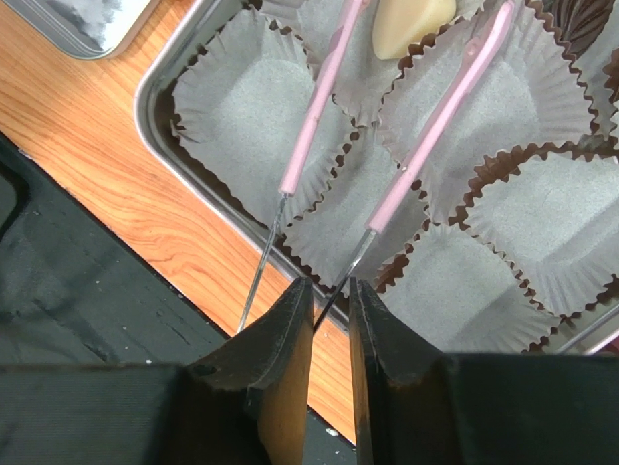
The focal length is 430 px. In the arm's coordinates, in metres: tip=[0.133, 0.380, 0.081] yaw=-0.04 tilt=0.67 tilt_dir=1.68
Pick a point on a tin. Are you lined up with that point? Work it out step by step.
Tin: at (146, 100)
Where the gripper would land, going straight down: (339, 259)
Error right in the picture ≈ -0.070 m
Error up in the picture ≈ 0.065 m
Picture right, in the arm's axes = (cos(yaw), sin(yaw)) = (cos(-0.04), sin(-0.04)) = (0.999, -0.040)
Picture up, in the arm's axes = (-sin(yaw), cos(yaw)) = (0.040, 0.999)
Move = error right · picture right + error up · picture up = -0.070 · (0.999, -0.040) + 0.065 · (0.040, 0.999) = (-0.067, 0.068) m
Goal = tip + move = (0.133, 0.380) + (-0.067, 0.068) = (0.066, 0.448) m
Length of the move = √((-0.067)² + 0.068²) = 0.095 m
Lined up (within 0.02 m)? 0.095 ≥ 0.02, so no
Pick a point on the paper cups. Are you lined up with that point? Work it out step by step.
Paper cups: at (561, 210)
Where the gripper would land, going straight down: (339, 259)
Error right in the picture ≈ 0.090 m
Error up in the picture ≈ 0.023 m
Picture right, in the arm's axes = (cos(yaw), sin(yaw)) = (cos(-0.04), sin(-0.04)) = (0.999, -0.040)
Picture up, in the arm's axes = (-sin(yaw), cos(yaw)) = (0.040, 0.999)
Move = error right · picture right + error up · picture up = 0.090 · (0.999, -0.040) + 0.023 · (0.040, 0.999) = (0.091, 0.019) m
Goal = tip + move = (0.133, 0.380) + (0.091, 0.019) = (0.224, 0.399) m
Length of the move = √(0.091² + 0.019²) = 0.093 m
Lined up (within 0.02 m)? 0.093 ≥ 0.02, so no
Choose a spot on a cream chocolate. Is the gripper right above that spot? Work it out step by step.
Cream chocolate: at (407, 22)
Where the gripper would land, going straight down: (339, 259)
Error right in the picture ≈ 0.026 m
Error up in the picture ≈ 0.093 m
Picture right, in the arm's axes = (cos(yaw), sin(yaw)) = (cos(-0.04), sin(-0.04)) = (0.999, -0.040)
Picture up, in the arm's axes = (-sin(yaw), cos(yaw)) = (0.040, 0.999)
Move = error right · picture right + error up · picture up = 0.026 · (0.999, -0.040) + 0.093 · (0.040, 0.999) = (0.030, 0.092) m
Goal = tip + move = (0.133, 0.380) + (0.030, 0.092) = (0.163, 0.472) m
Length of the move = √(0.030² + 0.092²) = 0.097 m
Lined up (within 0.02 m)? 0.097 ≥ 0.02, so no
